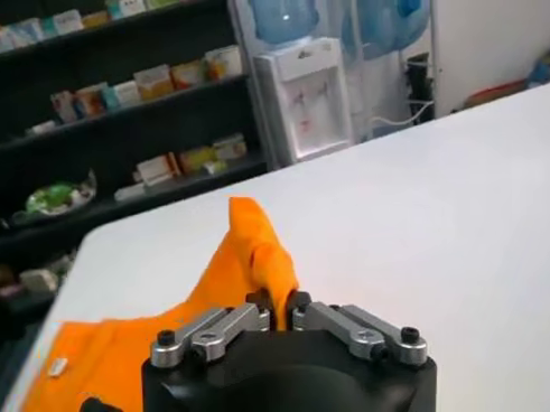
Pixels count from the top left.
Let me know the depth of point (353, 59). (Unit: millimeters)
1619 mm.
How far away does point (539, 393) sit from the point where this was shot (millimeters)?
225 mm.
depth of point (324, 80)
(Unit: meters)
1.490 m.
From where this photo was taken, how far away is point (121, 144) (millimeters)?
1704 mm.
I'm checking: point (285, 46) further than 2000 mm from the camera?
Nope.
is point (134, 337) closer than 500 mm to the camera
Yep.
